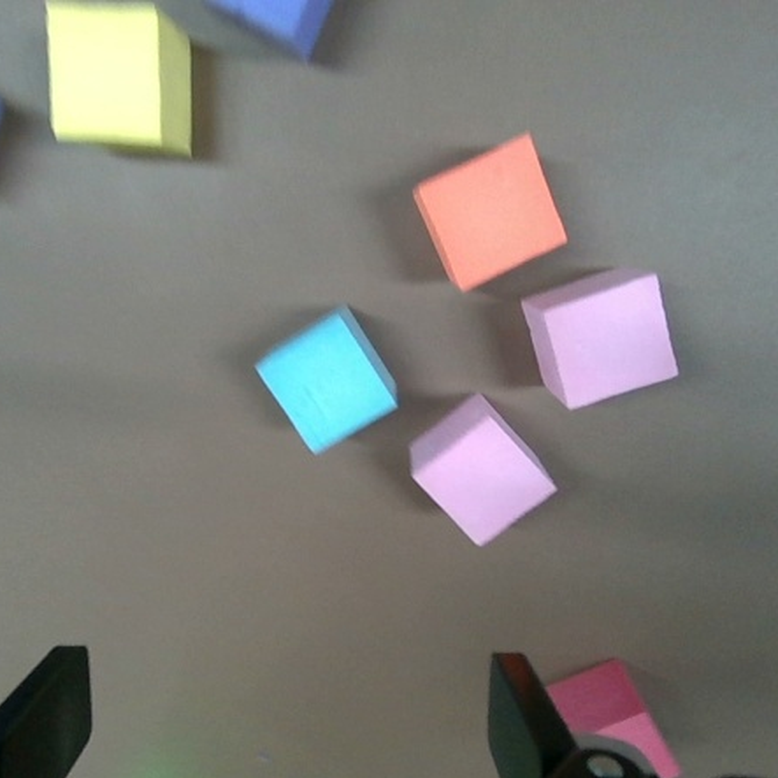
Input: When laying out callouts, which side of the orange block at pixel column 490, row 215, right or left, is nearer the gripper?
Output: left
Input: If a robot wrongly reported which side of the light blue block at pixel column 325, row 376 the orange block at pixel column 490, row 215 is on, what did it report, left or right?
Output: left
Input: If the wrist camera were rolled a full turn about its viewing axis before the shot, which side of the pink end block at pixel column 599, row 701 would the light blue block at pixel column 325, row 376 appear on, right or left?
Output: left
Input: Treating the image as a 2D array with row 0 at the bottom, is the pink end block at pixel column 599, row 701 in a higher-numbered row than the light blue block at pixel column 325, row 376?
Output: no
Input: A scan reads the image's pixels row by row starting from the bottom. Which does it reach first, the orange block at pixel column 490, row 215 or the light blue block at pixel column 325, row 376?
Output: the light blue block
